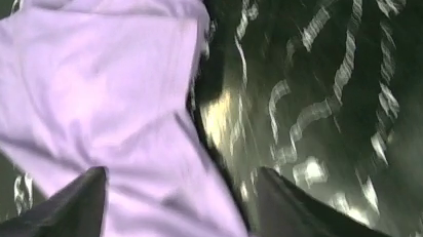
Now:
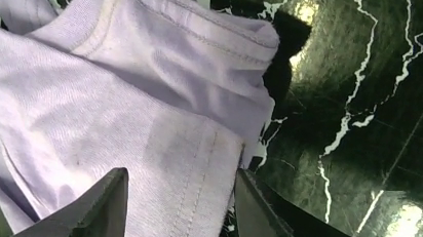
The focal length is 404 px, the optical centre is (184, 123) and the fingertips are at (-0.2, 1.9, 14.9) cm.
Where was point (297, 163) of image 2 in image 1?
[224, 48]
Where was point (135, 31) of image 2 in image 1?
out of view
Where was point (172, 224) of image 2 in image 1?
[163, 73]
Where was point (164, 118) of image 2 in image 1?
[154, 23]
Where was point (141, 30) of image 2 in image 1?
out of view
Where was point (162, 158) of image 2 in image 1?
[155, 43]
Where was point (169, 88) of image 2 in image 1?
[155, 10]
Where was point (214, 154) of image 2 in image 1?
[184, 31]
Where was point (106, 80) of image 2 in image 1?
[115, 18]
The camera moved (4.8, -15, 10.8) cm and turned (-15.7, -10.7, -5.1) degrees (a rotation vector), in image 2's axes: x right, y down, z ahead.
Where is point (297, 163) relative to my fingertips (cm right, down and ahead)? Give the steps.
In image 1: (224, 48)
Lens distortion: small
With the camera's turn undone = (224, 48) rotated by (15.7, 10.7, 5.1) degrees = (324, -74)
Parallax in y = -74 - 163 = -237 px
Pixels from centre = -74 - 123 = -197 px
Depth = (focal length · move down - pixels from centre · move ahead) / parallax = (404 · (-15) - (-197) · 10.8) / (-237) = (-6060 - (-2127.6)) / (-237) = -3932.4 / (-237) = 16.6 cm
Right of the camera = (x - centre x) · depth / focal length = (297 - 184) · 16.6 / 404 = 4.6 cm
Down from the camera = (y - centre y) · depth / focal length = (163 - 123) · 16.6 / 404 = 1.6 cm
Offset = (right, down, depth) - fingertips = (4.6, 1.6, 16.6) - (-0.2, 1.9, 14.9) = (4.8, -0.3, 1.7) cm
Would closing now pinch that exact spot? maybe
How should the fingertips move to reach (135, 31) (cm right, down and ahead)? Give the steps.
In image 1: out of view, so can't triangulate
Depth ≈ 15.8 cm
Right of the camera = (x - centre x) · depth / focal length = (135 - 184) · 15.8 / 404 = -1.9 cm
Down from the camera = (y - centre y) · depth / focal length = (31 - 123) · 15.8 / 404 = -3.6 cm
Offset = (right, down, depth) - fingertips = (-1.9, -3.6, 15.8) - (-0.2, 1.9, 14.9) = (-1.7, -5.5, 0.9) cm
Would closing now pinch that exact spot? no
